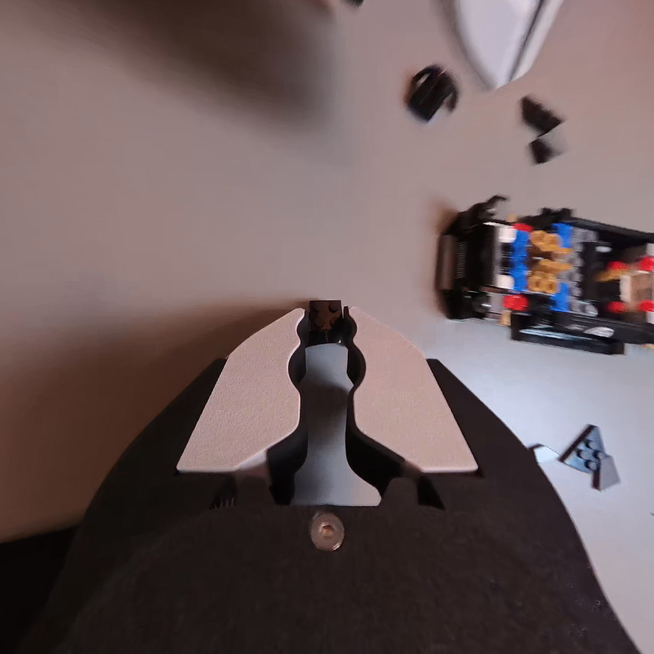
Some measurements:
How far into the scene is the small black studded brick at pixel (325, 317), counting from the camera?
approx. 14.0 cm
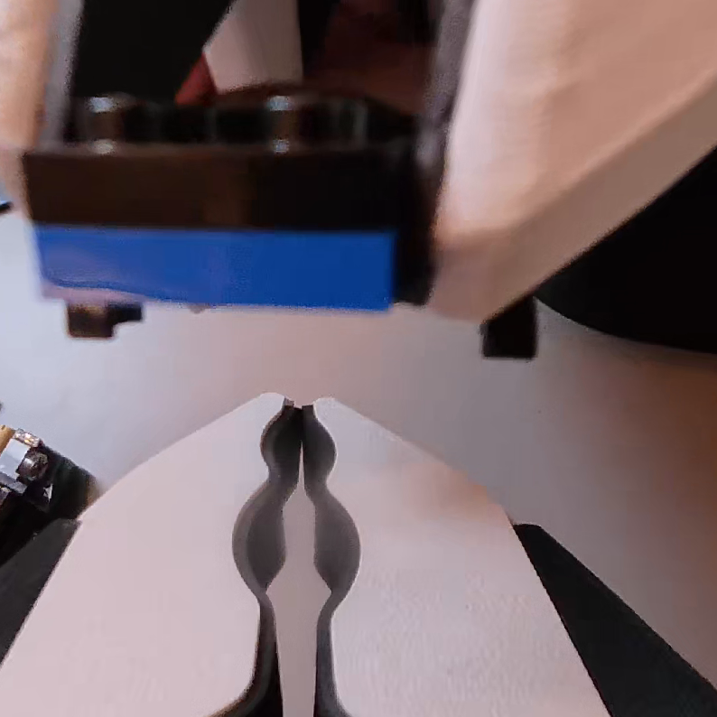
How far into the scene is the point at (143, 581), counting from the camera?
approx. 8.0 cm
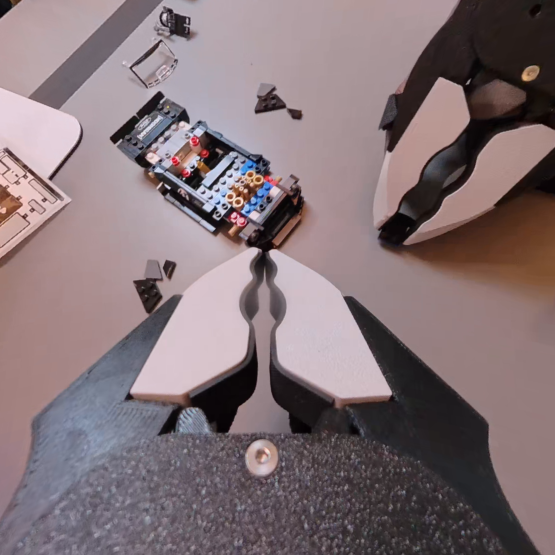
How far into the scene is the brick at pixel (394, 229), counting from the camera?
approx. 20.1 cm
